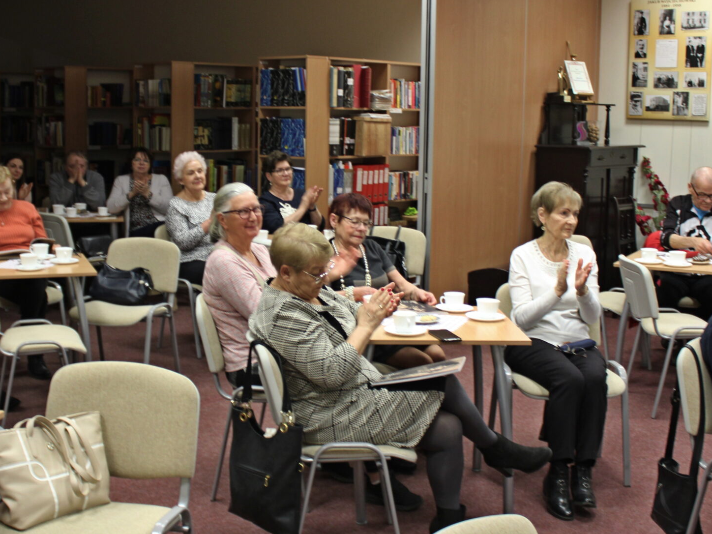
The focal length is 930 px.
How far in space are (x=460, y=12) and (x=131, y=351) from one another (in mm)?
3644

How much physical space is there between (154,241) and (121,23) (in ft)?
25.0

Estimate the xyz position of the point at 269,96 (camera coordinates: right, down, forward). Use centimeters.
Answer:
(-79, -155, 838)

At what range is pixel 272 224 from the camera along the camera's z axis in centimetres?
665

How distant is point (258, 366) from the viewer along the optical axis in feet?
11.2

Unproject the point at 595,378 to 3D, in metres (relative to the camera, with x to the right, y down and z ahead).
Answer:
(1.03, 0.48, 4.17)

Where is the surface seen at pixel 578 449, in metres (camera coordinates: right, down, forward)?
(0.96, 0.79, 4.17)

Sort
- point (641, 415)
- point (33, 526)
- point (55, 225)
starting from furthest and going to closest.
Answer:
1. point (55, 225)
2. point (641, 415)
3. point (33, 526)

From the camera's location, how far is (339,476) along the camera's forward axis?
14.4 feet

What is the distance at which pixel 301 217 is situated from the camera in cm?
676

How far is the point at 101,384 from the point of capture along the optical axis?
9.35 ft

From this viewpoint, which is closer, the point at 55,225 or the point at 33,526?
the point at 33,526

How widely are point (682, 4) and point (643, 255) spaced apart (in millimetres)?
3545

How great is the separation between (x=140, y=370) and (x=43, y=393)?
3056 millimetres

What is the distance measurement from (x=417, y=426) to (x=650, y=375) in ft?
11.0

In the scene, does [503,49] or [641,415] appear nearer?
[641,415]

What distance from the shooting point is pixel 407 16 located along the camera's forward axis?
9.64 m

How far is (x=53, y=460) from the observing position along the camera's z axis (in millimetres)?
2698

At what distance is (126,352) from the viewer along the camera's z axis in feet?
21.3

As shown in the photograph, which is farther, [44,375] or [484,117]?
[484,117]

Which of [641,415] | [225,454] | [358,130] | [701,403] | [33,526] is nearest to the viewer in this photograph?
[33,526]

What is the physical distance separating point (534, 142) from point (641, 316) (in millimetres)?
3406

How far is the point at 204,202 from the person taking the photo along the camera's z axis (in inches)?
272
